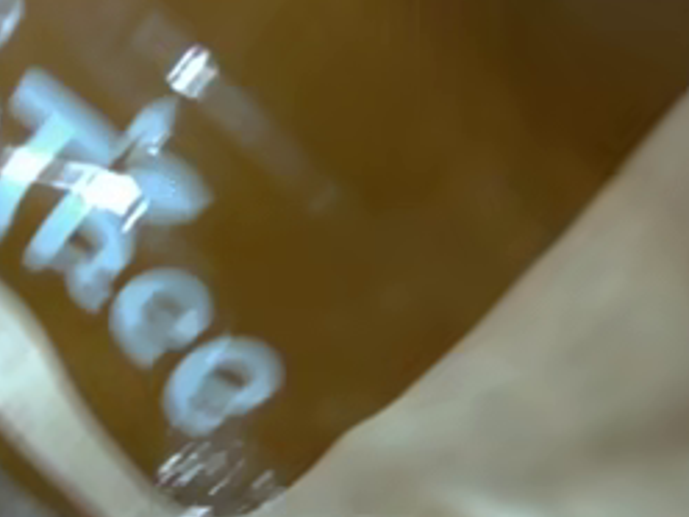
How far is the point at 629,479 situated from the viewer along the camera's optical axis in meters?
0.093

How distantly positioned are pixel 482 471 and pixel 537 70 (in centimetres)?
4.3

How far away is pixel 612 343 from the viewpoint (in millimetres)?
89

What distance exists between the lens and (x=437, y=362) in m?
0.097

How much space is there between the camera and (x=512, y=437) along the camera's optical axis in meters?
0.096

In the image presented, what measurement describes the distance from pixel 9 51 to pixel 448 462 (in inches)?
2.69

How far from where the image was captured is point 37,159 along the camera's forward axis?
0.349ft

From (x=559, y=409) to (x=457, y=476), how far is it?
0.049ft

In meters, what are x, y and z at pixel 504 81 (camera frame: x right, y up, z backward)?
(0.015, 0.017, -0.087)

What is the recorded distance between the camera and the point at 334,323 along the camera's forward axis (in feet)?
0.328

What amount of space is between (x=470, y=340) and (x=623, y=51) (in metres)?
0.032

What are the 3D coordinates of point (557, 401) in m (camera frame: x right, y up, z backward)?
(0.022, -0.015, -0.093)

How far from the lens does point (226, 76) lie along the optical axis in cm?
9.5

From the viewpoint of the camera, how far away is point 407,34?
0.089m

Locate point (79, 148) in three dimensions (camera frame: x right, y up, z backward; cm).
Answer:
(-3.1, 1.3, -10.4)

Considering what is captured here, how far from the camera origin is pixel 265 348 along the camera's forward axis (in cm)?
10.4

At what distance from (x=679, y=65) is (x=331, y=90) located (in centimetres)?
3.3

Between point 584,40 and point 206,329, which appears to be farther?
point 206,329
